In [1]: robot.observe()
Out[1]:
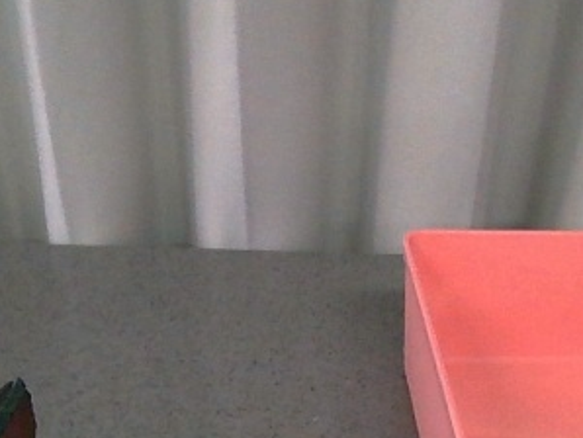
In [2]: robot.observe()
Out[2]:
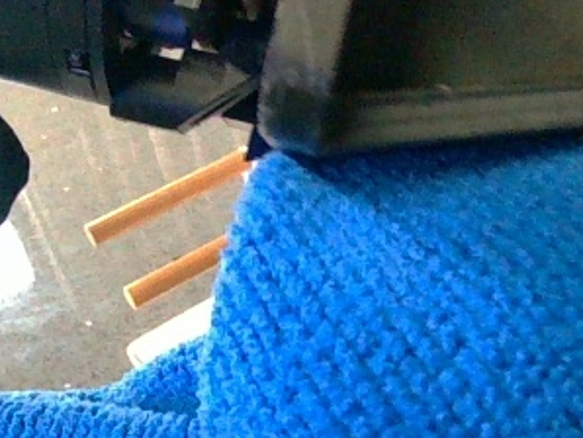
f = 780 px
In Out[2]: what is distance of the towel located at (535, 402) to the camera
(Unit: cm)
5.9 cm
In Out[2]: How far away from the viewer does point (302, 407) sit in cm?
6.3 cm
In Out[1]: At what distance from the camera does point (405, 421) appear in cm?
51.6 cm
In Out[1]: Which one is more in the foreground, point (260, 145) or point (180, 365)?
point (180, 365)
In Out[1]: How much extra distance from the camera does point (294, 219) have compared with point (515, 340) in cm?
14.8 cm
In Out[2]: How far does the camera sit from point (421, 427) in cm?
6.0 cm
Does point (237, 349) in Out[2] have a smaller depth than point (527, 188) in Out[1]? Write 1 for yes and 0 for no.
1
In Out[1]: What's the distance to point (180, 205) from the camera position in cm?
73.8 cm
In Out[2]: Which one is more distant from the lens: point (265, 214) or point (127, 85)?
point (127, 85)
